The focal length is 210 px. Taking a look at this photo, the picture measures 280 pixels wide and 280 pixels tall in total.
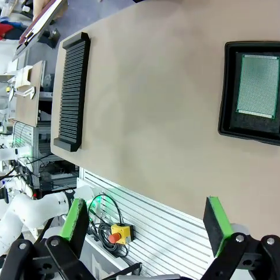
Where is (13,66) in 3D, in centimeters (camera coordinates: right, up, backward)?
(-236.0, 139.5, -326.6)

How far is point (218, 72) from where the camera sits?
1.369ft

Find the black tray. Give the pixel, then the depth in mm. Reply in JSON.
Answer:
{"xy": [226, 88], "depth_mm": 382}

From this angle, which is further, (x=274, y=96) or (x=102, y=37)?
(x=102, y=37)

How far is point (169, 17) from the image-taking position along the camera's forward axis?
501 mm

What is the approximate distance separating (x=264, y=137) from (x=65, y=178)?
229.1cm

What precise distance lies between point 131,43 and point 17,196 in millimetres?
802

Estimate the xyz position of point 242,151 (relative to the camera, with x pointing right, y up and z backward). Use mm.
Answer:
(206, -23, -388)

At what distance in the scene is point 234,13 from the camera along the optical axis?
0.37 metres

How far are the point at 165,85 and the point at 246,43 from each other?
0.764 feet

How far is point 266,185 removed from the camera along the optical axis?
352mm

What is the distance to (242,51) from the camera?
36.2 centimetres

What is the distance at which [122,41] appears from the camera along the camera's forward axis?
637mm

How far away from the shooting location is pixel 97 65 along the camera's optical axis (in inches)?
28.97

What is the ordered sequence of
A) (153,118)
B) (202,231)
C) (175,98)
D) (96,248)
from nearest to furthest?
1. (175,98)
2. (153,118)
3. (202,231)
4. (96,248)

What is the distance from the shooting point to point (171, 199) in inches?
20.44

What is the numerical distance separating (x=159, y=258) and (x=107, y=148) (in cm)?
48.5

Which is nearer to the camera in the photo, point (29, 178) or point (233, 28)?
point (233, 28)

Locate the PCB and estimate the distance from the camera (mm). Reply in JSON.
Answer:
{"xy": [258, 87], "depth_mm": 349}
